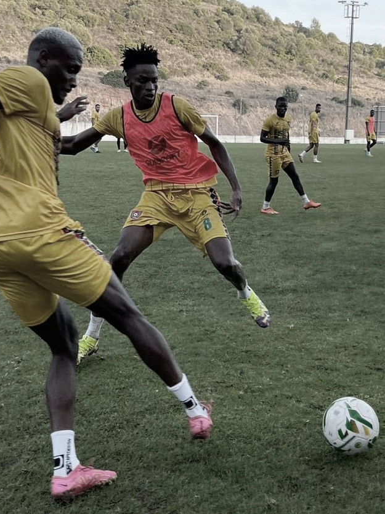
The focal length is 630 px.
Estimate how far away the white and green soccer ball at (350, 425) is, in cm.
329.3
